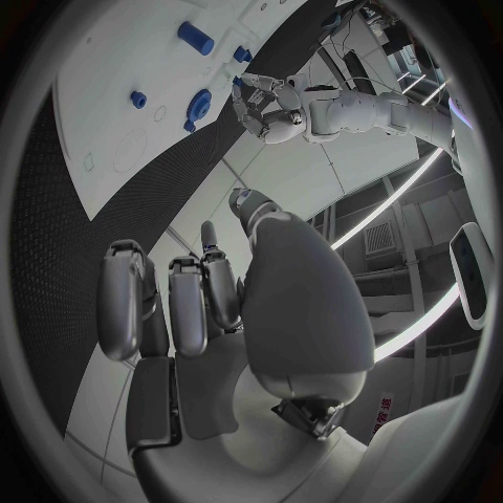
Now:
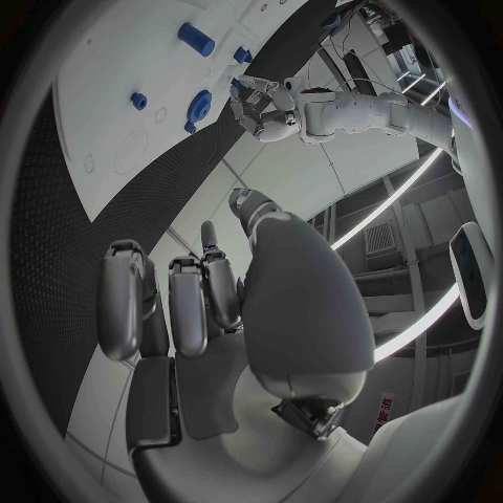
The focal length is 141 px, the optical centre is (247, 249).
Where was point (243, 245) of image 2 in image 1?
[243, 245]
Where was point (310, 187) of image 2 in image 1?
[310, 187]
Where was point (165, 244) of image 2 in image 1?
[164, 244]
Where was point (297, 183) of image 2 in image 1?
[296, 183]
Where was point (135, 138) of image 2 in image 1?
[134, 137]
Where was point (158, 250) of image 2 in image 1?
[158, 250]
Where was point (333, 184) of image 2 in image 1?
[333, 185]
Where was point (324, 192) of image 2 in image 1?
[324, 192]
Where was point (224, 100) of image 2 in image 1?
[224, 99]
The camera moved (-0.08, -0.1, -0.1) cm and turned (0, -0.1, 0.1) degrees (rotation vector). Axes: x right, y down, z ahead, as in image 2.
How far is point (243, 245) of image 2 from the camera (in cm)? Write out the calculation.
Same point in image 1: (243, 245)
Lens distortion: small
Without the rotation = (243, 245) rotated by (0, 0.1, -0.1) degrees = (243, 245)
Shift in x = 243 - 243 = 0 px, too small to triangulate
Depth by eye ≈ 136.3 cm
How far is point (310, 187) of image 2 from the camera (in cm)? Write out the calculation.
Same point in image 1: (310, 187)
Lens distortion: too large to triangulate
Depth by eye ≈ 126.8 cm
